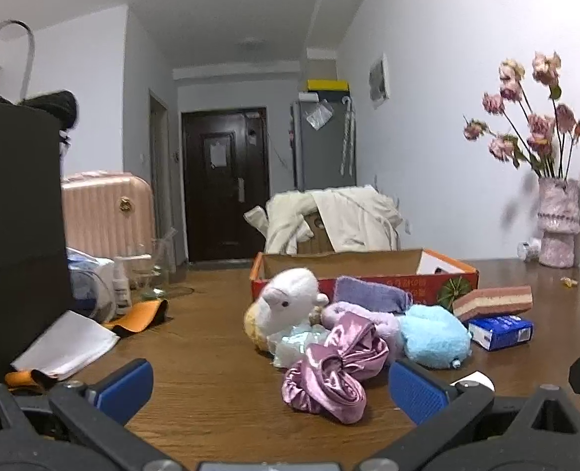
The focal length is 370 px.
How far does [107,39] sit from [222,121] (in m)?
2.390

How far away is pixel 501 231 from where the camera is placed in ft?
4.028

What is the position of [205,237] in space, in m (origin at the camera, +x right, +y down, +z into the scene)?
(-1.166, 0.022, 5.027)

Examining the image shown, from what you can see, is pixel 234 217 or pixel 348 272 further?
pixel 234 217

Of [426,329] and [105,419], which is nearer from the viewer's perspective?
[105,419]

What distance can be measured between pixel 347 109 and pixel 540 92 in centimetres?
249.4

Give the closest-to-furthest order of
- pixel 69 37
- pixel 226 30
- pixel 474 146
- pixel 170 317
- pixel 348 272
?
pixel 170 317 → pixel 348 272 → pixel 474 146 → pixel 69 37 → pixel 226 30

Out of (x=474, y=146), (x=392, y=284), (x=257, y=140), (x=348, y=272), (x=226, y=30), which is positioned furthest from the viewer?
(x=257, y=140)

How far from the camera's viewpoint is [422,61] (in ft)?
5.729

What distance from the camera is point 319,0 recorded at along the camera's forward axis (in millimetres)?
2705

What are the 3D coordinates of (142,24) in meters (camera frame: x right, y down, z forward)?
(-1.402, -2.119, 3.017)

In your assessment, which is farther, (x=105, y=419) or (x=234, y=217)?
(x=234, y=217)

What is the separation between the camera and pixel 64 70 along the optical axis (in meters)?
2.566

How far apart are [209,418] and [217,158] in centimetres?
490.6

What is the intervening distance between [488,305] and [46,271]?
1.891 ft

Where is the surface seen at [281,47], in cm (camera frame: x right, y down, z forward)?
(-8.3, -225.5, 403.8)

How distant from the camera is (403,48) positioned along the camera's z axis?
1.975 m

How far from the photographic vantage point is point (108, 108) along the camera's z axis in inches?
104.72

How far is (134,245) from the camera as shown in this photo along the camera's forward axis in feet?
2.311

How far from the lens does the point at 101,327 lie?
0.437 m

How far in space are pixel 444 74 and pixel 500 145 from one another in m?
0.879

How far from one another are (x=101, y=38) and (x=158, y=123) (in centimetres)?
149.9

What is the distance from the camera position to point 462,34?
1.308m
